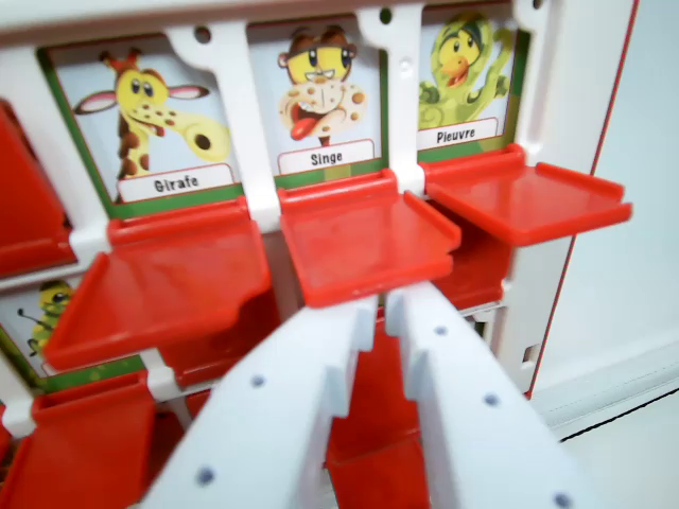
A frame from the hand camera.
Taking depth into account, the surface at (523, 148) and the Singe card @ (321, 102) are 1.9 inches apart.
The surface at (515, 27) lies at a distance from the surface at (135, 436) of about 4.7 inches.
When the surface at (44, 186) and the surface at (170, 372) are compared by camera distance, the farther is the surface at (170, 372).
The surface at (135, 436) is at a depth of 3.1 inches.
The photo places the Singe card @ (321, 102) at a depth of 2.9 inches.
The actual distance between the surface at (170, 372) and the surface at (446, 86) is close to 3.6 inches.
